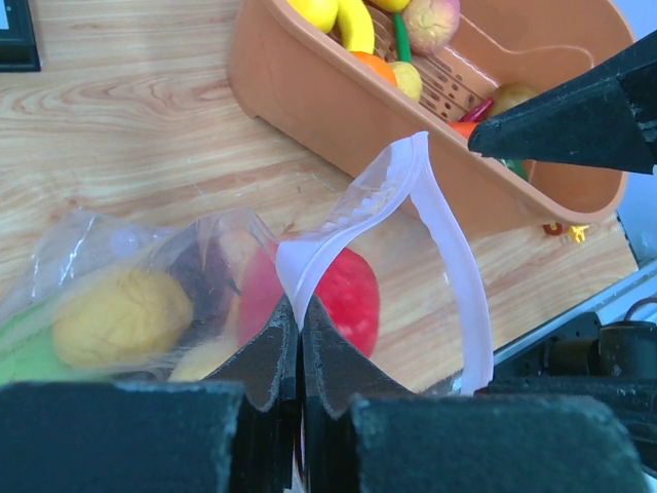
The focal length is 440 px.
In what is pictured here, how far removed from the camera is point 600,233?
25.60 inches

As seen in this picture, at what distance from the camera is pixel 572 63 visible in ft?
1.692

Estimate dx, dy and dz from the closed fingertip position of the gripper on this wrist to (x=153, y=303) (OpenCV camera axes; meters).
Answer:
(-0.094, 0.015, 0.108)

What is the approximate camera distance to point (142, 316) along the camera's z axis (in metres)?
0.250

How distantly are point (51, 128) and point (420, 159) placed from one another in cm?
34.2

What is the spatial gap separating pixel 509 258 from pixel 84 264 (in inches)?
18.70

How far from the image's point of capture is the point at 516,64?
0.555 meters

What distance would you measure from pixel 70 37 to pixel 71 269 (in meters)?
0.217

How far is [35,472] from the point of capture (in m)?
0.029

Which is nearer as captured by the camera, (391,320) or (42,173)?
(42,173)

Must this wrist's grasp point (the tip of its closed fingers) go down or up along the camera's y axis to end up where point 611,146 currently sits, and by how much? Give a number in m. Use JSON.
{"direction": "up", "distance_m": 0.054}

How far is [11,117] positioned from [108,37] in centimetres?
11.7

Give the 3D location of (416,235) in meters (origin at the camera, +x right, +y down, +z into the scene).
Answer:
(0.098, -0.012, 0.509)

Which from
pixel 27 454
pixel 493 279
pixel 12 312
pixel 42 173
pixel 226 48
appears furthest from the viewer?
pixel 493 279

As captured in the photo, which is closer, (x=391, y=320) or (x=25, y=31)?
(x=25, y=31)

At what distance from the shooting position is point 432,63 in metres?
0.553

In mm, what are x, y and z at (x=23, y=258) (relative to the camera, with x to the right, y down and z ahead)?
(-244, 9, 339)

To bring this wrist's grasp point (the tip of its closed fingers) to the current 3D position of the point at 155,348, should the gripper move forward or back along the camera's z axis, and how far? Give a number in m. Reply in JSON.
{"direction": "forward", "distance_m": 0.105}

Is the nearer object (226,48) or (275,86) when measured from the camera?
(275,86)

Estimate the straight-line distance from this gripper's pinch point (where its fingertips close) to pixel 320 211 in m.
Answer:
0.319

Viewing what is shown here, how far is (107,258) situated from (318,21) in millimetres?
295

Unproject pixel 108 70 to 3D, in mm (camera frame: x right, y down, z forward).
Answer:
(-205, -164, 400)

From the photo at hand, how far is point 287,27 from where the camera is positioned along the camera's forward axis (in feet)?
0.986

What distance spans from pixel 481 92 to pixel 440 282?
254mm

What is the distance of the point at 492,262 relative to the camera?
0.550 metres

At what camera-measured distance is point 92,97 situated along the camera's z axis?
0.389 m

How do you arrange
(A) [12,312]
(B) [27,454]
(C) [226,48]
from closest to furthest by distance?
(B) [27,454]
(A) [12,312]
(C) [226,48]
